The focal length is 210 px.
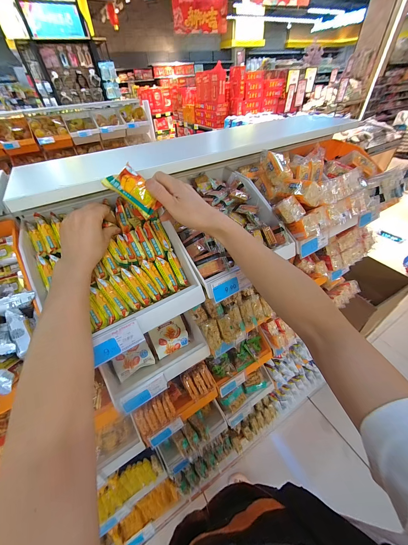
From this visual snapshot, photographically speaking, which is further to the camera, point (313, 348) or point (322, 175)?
point (322, 175)

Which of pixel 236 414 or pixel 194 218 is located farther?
pixel 236 414

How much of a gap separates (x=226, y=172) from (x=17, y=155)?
178.8 cm

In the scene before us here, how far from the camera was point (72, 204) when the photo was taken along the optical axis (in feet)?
1.305

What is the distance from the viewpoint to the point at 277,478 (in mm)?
1083

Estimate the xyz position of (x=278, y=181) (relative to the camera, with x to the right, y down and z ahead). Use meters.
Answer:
(0.156, -0.191, 0.431)

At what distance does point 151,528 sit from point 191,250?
0.910 metres

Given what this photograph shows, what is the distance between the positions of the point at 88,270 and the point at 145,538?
2.968 ft

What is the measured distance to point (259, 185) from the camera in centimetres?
48.2

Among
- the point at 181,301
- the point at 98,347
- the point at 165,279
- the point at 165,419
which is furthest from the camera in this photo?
the point at 165,419

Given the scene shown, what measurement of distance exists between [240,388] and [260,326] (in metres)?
0.235

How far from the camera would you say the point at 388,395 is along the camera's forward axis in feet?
0.722

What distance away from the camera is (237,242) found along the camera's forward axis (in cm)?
29.1

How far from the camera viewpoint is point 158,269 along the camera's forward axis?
37.3cm

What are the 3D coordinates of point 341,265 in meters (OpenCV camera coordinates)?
(0.401, -0.021, 0.598)

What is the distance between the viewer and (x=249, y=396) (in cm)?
72.7

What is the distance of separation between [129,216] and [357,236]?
0.640 meters

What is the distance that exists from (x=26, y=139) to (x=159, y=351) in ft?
5.969

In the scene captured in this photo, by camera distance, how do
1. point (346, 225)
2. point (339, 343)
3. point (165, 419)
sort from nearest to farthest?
point (339, 343) → point (346, 225) → point (165, 419)

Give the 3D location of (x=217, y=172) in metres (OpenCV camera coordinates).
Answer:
(0.034, -0.248, 0.509)

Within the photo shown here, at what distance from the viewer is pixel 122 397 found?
401 millimetres

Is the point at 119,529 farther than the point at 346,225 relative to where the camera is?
Yes

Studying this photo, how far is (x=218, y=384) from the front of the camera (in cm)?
59.2
